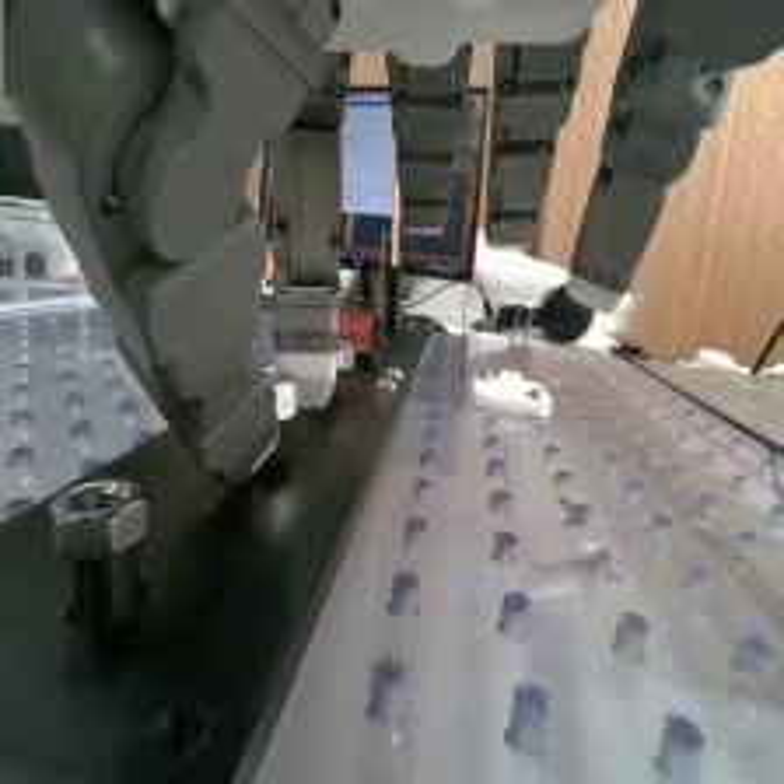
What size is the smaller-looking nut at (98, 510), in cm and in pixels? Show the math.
Real size ≈ 1.2 cm
Edge pixels: (98, 481), (98, 558)
Size in pixels = 558 - 481 = 77 px
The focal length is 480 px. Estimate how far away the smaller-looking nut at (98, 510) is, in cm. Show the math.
Distance = focal length × real size / size in pixels = 480 × 1.2 / 77 = 7.5 cm
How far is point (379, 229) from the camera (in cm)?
109.0
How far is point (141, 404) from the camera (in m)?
0.198
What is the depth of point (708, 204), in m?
2.320
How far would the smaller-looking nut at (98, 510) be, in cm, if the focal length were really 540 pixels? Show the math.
Distance = focal length × real size / size in pixels = 540 × 1.2 / 77 = 8.4 cm
